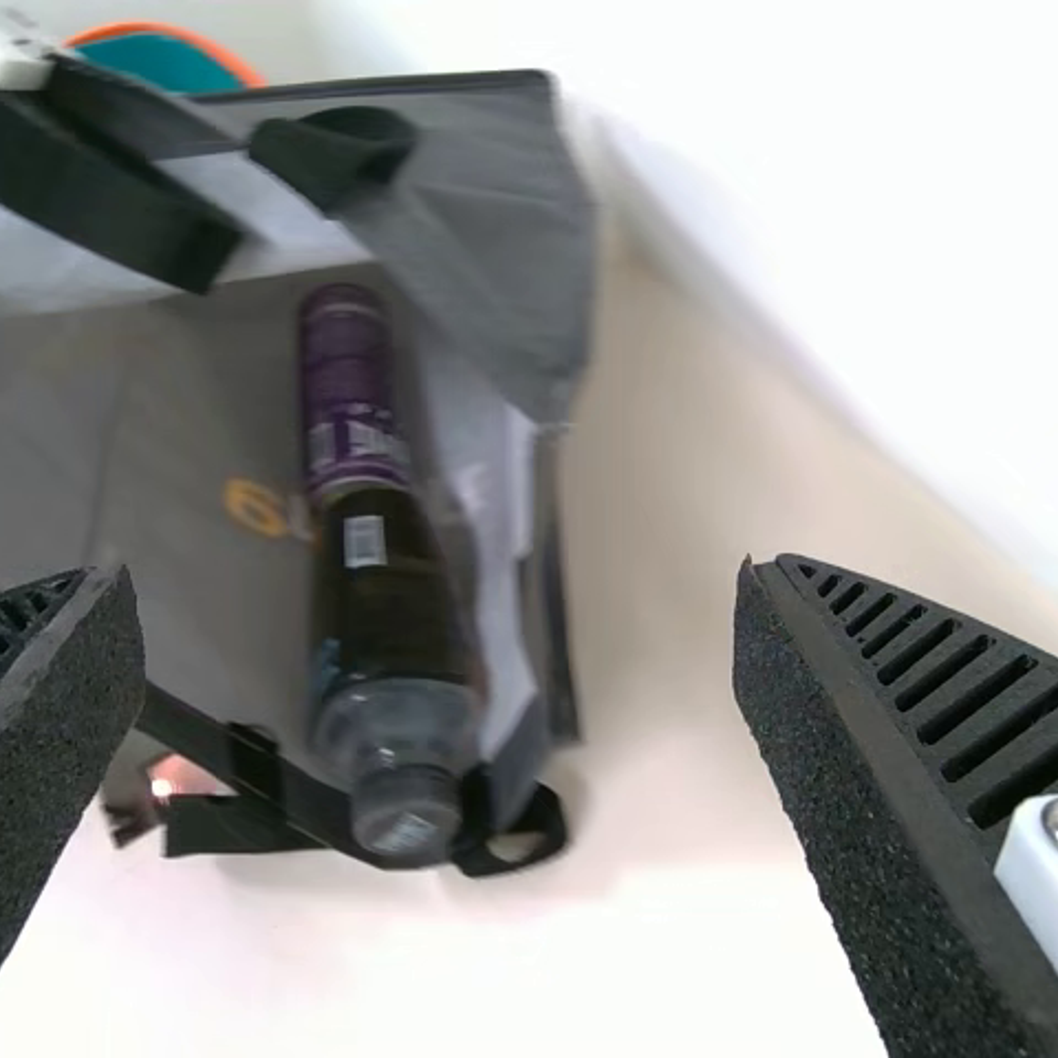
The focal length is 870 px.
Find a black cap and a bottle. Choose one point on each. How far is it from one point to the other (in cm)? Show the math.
Black cap: at (406, 814), depth ~ 32.5 cm
Bottle: at (393, 710), depth ~ 34.7 cm
Gap across the image ~ 3.5 cm
Depth gap = 34.7 - 32.5 = 2.2 cm
Distance = sqrt(gap across the image**2 + depth gap**2) = sqrt(3.5**2 + 2.2**2) = 4.1 cm
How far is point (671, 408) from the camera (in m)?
0.51
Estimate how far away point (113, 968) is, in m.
0.36
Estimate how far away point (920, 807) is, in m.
0.07
